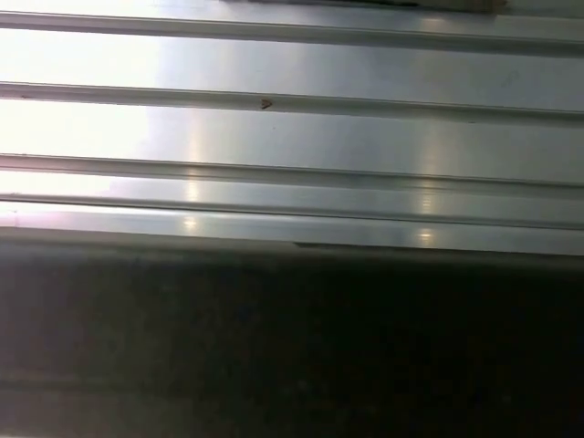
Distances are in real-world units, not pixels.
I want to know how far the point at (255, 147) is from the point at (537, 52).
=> 16.3 centimeters
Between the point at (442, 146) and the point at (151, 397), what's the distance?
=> 20.0 centimeters
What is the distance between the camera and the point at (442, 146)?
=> 19.9 centimeters
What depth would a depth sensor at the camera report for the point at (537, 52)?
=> 19.6 centimeters
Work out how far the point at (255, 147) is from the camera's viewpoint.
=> 20.0 centimeters
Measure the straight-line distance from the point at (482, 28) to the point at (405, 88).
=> 5.4 centimeters
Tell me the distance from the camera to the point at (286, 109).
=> 20.0 centimeters
